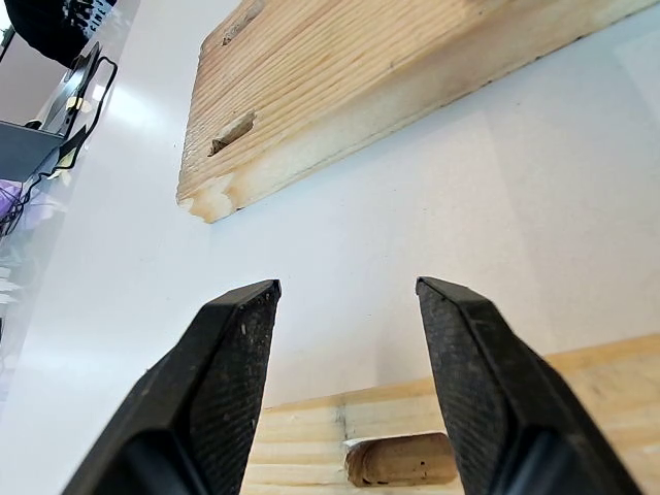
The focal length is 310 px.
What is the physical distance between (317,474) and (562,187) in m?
0.133

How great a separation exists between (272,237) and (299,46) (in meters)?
0.111

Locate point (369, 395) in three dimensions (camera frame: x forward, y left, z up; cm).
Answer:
(11.1, -1.1, -4.6)

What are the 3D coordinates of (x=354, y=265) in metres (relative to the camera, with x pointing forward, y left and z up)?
(0.149, -0.008, 0.001)

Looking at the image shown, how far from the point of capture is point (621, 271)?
0.309 feet

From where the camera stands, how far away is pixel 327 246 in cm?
16.3

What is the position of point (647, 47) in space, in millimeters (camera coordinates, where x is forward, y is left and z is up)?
(108, -111, 79)

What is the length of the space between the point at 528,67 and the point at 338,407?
15.8cm

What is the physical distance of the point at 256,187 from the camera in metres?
0.193

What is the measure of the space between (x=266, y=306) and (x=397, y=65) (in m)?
0.115

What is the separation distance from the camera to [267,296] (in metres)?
0.090

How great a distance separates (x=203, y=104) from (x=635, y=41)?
24.0 cm

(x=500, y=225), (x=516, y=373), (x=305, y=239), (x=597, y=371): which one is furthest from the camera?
(x=305, y=239)

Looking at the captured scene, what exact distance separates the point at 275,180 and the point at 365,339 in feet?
0.368

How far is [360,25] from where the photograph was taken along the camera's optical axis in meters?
0.155

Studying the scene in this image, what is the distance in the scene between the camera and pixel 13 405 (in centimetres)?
32.1

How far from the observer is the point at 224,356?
6.4 cm

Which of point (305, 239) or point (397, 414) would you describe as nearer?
point (397, 414)

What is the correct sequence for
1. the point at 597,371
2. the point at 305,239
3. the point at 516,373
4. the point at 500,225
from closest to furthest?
1. the point at 516,373
2. the point at 597,371
3. the point at 500,225
4. the point at 305,239

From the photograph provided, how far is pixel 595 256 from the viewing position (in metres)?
0.099

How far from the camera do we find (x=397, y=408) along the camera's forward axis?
0.102 meters

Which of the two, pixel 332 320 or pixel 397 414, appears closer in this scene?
pixel 397 414
